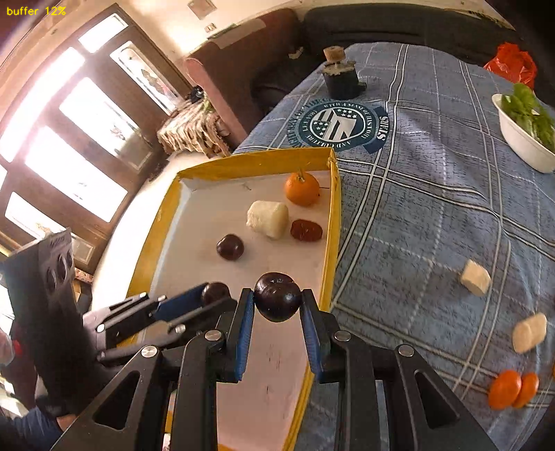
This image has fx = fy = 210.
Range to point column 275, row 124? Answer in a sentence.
The camera sees point column 275, row 124 at a depth of 32 centimeters.
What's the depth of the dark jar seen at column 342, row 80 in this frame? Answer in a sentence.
In camera coordinates, the dark jar seen at column 342, row 80 has a depth of 26 centimeters.
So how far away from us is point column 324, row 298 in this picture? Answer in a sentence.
Relative to the camera, point column 324, row 298 sits at a depth of 14 centimeters.
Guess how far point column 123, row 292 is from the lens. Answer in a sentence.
Measured from the camera, point column 123, row 292 is 165 centimeters away.
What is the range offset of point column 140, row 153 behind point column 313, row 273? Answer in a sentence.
Along the optical axis, point column 140, row 153 is offset behind point column 313, row 273 by 217 centimeters.
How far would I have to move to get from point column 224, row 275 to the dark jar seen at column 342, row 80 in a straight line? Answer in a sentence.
distance from point column 224, row 275 to the dark jar seen at column 342, row 80 is roughly 34 centimeters
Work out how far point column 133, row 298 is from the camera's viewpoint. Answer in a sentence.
Looking through the camera, point column 133, row 298 is about 16 centimeters away.
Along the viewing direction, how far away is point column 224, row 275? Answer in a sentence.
Relative to the camera, point column 224, row 275 sits at a depth of 23 centimeters.
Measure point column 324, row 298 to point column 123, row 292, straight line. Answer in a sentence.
Taking depth into account, point column 324, row 298 and point column 123, row 292 are 218 centimeters apart.
